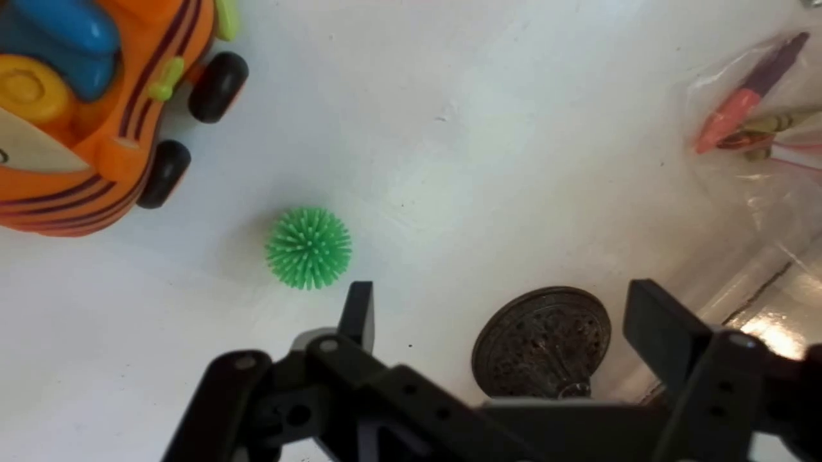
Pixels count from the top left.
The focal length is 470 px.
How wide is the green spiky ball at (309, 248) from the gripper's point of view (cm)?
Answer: 4 cm
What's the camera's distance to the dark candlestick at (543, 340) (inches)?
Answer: 11 in
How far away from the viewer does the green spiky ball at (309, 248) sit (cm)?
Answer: 20 cm
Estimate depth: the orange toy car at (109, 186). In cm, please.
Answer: 14 cm
